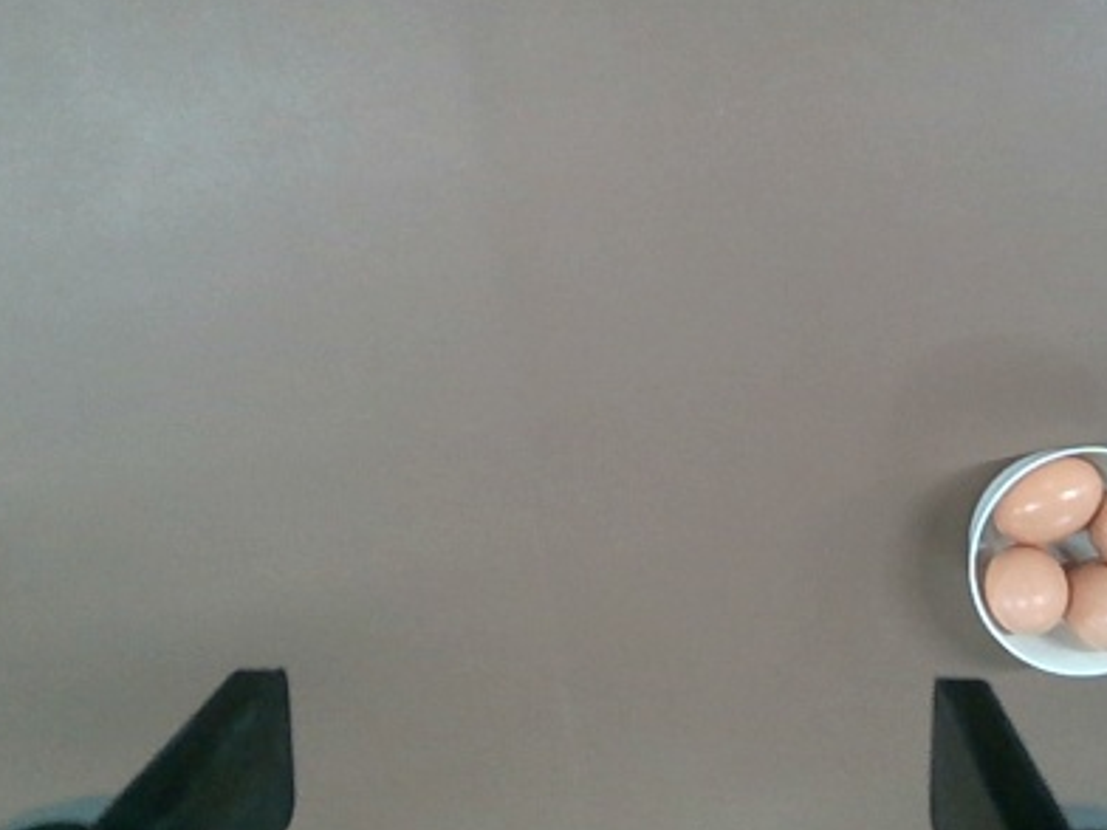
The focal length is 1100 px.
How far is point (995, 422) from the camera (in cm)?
57.7
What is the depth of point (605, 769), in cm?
59.9
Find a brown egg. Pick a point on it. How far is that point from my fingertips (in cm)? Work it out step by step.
Where the fingertips would meet: at (621, 701), depth: about 16.4 cm
Brown egg: at (1054, 498), depth: about 54.1 cm
Forward = object depth - fingertip depth = 54.1 - 16.4 = 37.7 cm
Right of the fingertips: about 19.0 cm
Down from the fingertips: about 3.7 cm
Distance = sqrt(forward^2 + right^2 + down^2) = sqrt(37.7^2 + 19.0^2 + 3.7^2) = 42.4 cm
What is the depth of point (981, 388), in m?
0.575
